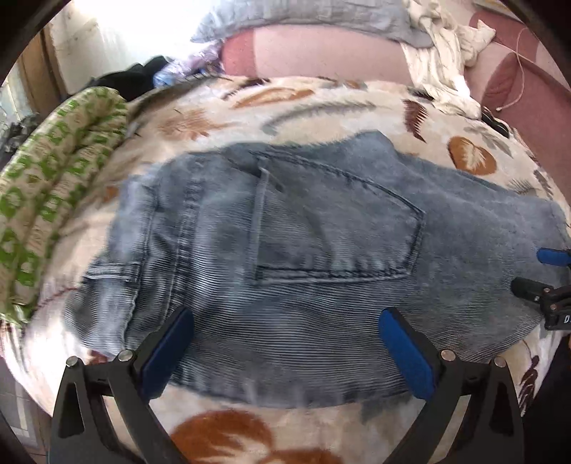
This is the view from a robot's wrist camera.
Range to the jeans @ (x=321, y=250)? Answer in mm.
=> Roughly 119mm
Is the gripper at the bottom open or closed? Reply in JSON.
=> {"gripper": "open"}
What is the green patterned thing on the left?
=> It is a piece of fabric with a green and pale pattern, folded or bunched up on the bed.
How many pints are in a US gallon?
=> There are 8 pints in a US gallon.
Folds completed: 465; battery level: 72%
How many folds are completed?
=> 465 folds have been completed.
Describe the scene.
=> A pair of dark, faded jeans lies spread out on a bed with a leaf-patterned cover. Black gripper fingers with blue parts reach in from the bottom and the right edge. Pillows and other fabrics sit around the far side and the left of the bed.
